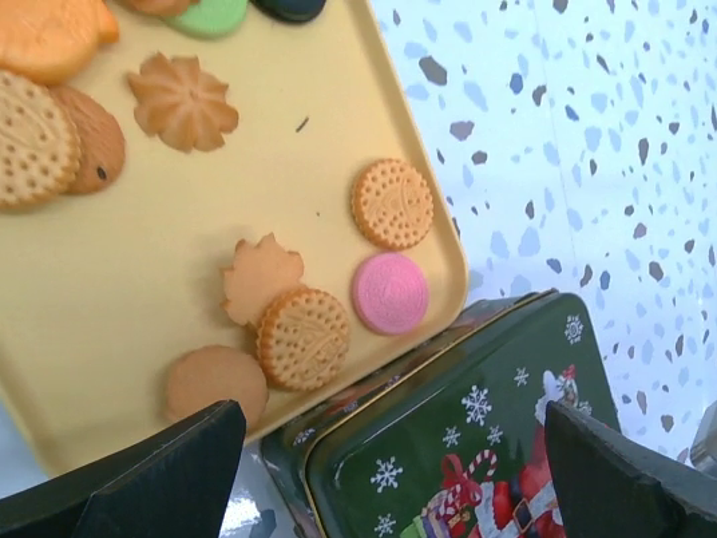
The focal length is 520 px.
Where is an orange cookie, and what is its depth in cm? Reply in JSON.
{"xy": [392, 197], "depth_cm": 27.7}
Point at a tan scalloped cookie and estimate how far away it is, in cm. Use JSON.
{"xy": [32, 153], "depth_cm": 18.4}
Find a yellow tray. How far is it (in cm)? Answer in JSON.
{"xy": [105, 281], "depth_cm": 20.9}
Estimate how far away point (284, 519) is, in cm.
24.8
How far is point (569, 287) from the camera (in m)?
0.38
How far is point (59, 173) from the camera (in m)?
0.19
